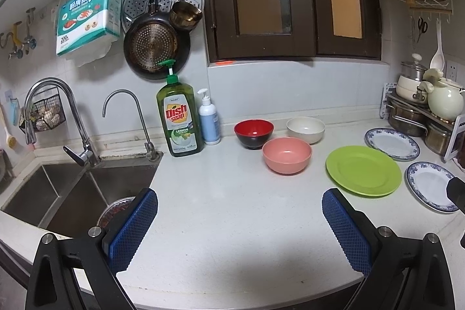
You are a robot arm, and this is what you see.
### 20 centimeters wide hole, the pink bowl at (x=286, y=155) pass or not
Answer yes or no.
Yes.

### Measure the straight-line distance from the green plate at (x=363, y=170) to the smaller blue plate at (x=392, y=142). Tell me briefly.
Approximately 24.3 centimeters.

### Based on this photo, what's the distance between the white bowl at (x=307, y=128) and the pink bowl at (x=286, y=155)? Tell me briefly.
Around 18.4 centimeters, point to point.

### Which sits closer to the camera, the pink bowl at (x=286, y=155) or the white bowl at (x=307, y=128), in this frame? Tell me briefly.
The pink bowl sits closer.

